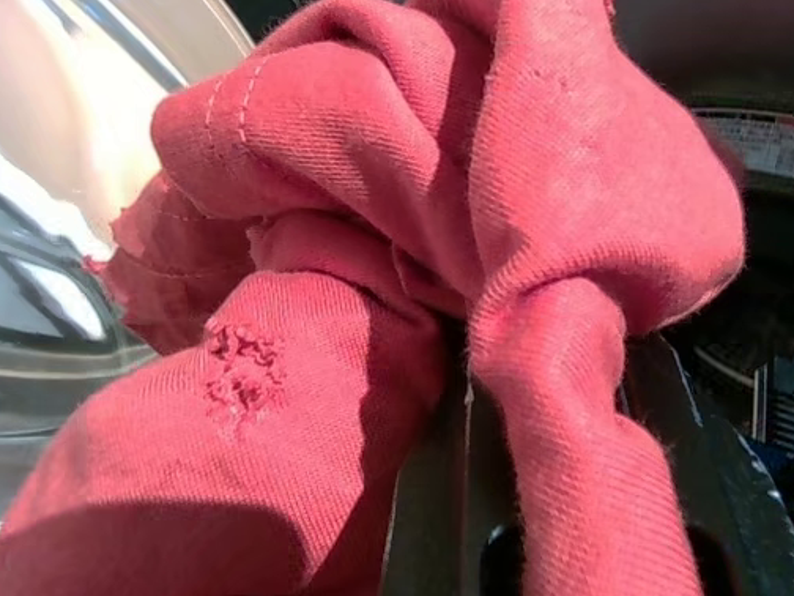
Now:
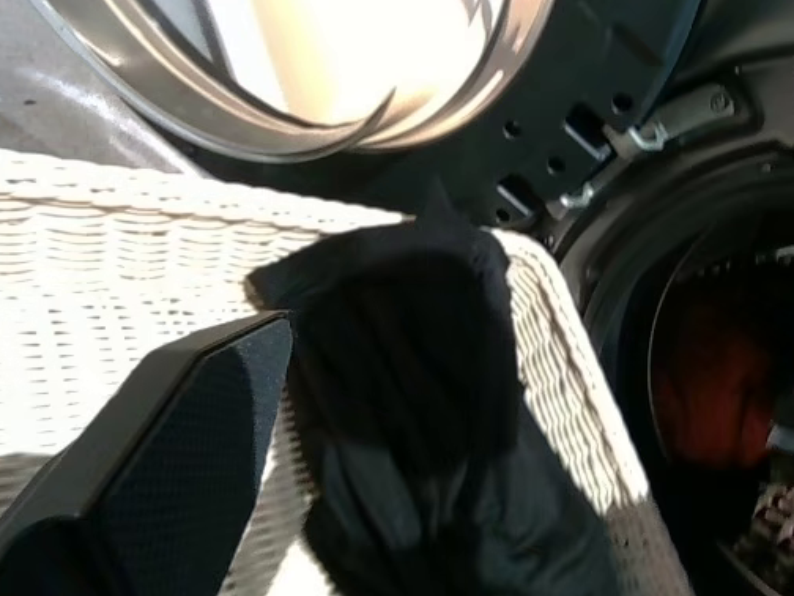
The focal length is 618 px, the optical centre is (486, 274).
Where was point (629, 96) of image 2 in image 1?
hidden
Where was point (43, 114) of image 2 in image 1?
out of view
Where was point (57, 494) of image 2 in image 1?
on the gripper
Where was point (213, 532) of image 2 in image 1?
on the gripper
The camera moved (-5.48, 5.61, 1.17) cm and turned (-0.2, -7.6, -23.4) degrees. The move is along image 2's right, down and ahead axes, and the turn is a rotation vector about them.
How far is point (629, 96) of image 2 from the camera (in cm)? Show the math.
Match in image 1: hidden, so can't triangulate
Estimated depth ≈ 29.9 cm
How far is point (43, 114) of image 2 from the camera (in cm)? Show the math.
Match in image 1: out of view, so can't triangulate
Estimated depth ≈ 60.4 cm
